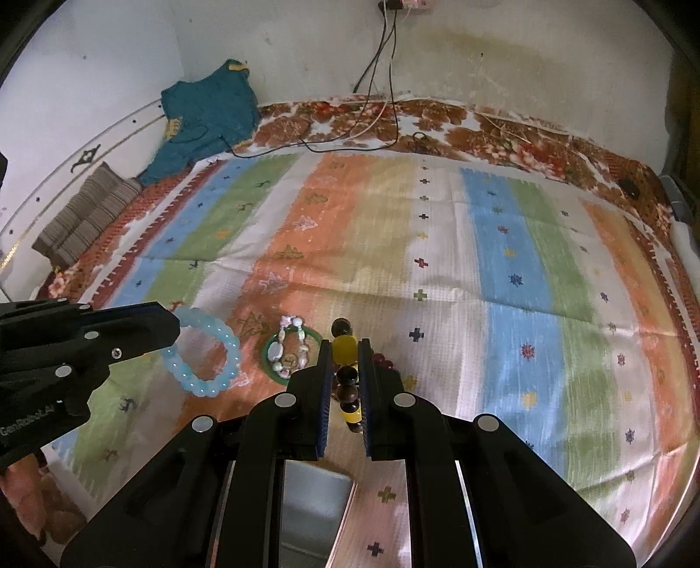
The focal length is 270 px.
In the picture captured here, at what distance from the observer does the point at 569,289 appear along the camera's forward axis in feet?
1.005

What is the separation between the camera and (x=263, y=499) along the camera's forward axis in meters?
0.042

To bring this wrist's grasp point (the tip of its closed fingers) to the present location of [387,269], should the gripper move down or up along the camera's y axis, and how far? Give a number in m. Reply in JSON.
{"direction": "up", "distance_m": 0.058}

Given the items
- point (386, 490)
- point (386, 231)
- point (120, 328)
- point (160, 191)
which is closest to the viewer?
point (120, 328)

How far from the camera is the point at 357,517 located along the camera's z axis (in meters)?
0.168

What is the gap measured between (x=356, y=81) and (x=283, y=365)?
3.040ft

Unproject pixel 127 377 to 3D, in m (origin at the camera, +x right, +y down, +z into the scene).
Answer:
(-0.297, 0.123, 0.254)

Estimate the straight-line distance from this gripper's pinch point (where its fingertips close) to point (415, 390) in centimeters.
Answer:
15.0

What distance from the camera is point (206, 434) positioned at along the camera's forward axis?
0.193ft

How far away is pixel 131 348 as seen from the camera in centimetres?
8.4

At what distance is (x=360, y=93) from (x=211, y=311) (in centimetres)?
87.3

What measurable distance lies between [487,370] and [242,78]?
3.898 feet

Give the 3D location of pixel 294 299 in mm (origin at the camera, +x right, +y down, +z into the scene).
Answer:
(-68, 17, 331)

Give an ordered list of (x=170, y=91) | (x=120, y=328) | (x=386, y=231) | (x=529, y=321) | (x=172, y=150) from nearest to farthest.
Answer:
1. (x=120, y=328)
2. (x=529, y=321)
3. (x=386, y=231)
4. (x=172, y=150)
5. (x=170, y=91)

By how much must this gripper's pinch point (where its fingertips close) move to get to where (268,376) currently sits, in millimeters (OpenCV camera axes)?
(-88, 62, 140)

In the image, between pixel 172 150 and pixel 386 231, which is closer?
pixel 386 231

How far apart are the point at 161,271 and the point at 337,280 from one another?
311 millimetres

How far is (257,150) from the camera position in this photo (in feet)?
2.191

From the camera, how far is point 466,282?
0.328m

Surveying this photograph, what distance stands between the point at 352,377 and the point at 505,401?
208 millimetres

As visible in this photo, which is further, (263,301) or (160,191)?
(160,191)

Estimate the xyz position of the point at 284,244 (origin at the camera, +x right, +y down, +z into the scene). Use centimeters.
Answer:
(-9.8, -6.3, 40.0)

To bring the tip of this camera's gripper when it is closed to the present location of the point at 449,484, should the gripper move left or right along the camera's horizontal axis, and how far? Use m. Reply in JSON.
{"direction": "right", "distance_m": 0.022}

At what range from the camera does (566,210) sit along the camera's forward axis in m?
0.435

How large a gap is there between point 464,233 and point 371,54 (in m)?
0.740

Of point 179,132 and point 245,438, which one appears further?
point 179,132

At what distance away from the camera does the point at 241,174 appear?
1.881 feet
